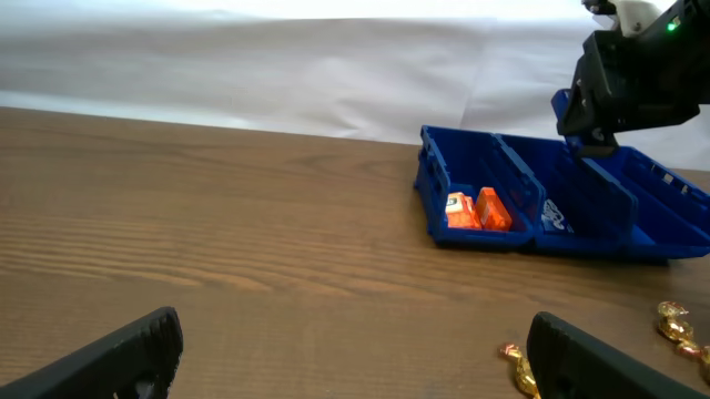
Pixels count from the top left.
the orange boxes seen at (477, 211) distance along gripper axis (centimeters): 31.0
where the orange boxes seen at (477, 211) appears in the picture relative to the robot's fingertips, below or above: above
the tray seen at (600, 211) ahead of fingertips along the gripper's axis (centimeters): 29.8
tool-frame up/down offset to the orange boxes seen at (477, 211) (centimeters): 12.6 down
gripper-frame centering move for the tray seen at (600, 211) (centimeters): 26.4 right, then 11.5 down
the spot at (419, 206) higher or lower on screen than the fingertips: higher
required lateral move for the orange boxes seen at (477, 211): right
